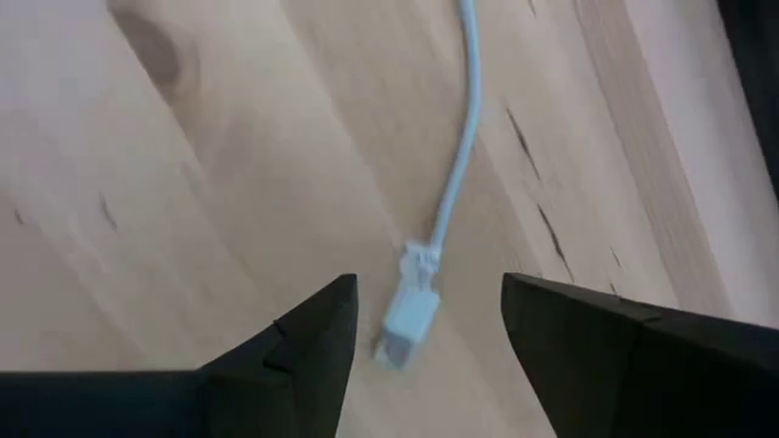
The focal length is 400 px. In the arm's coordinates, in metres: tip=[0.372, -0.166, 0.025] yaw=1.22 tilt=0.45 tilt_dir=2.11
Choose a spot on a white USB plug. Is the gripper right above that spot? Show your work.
White USB plug: at (404, 319)
Where the gripper would land: (401, 274)
Gap right in the picture ≈ 0.001 m
Gap up in the picture ≈ -0.015 m
Picture right, in the arm's axes = (cos(yaw), sin(yaw)) = (cos(1.22), sin(1.22)) = (0.344, 0.939)
Picture up, in the arm's axes = (-sin(yaw), cos(yaw)) = (-0.939, 0.344)
Move = gap right × picture right + gap up × picture up = 0.001 × (0.344, 0.939) + (-0.015) × (-0.939, 0.344) = (0.014, -0.004) m
New position = tip + move = (0.372, -0.166) + (0.014, -0.004) = (0.386, -0.170) m
Length of the move = √(0.014² + (-0.004)²) = 0.015 m
Lined up (within 0.02 m)? 0.015 < 0.02, so yes
